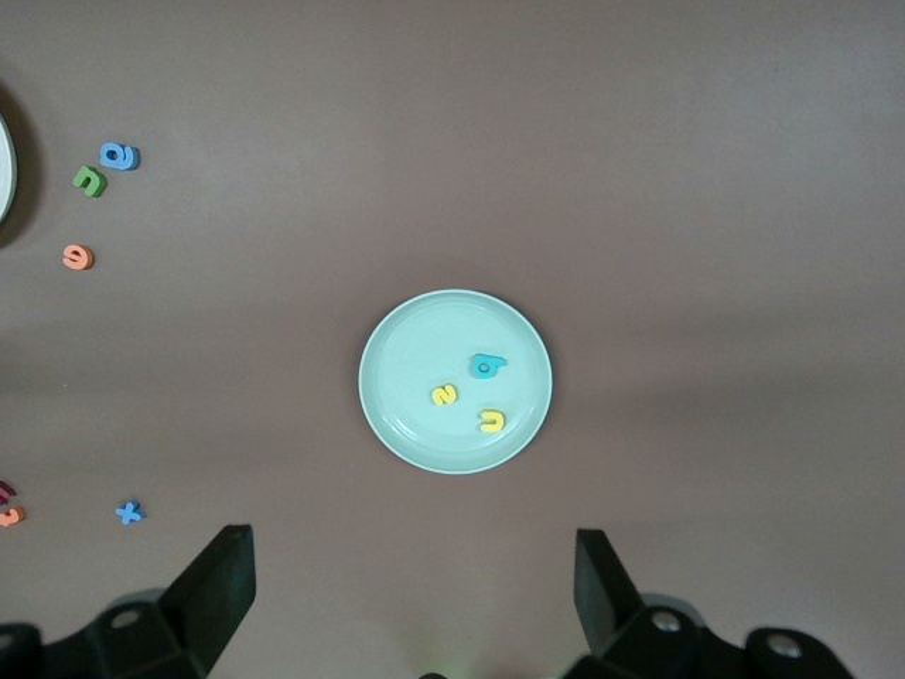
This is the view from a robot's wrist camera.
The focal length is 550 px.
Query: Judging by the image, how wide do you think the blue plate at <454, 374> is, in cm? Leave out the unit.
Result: 19.8
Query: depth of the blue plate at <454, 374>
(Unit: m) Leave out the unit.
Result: 0.582
